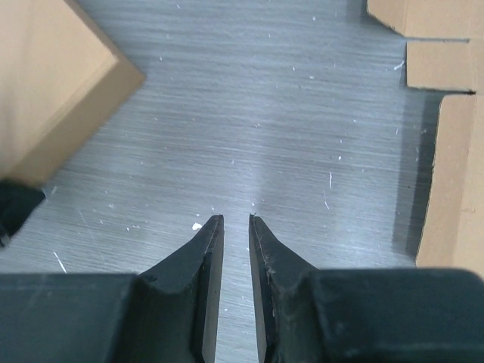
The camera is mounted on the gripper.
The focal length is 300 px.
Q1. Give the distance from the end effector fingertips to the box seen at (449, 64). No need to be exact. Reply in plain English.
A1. The box seen at (449, 64) is located 292 mm from the end effector's fingertips.

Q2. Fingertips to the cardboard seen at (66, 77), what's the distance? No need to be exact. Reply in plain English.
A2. The straight-line distance between the gripper tips and the cardboard seen at (66, 77) is 248 mm.

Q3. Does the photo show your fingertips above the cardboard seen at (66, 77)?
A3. No.

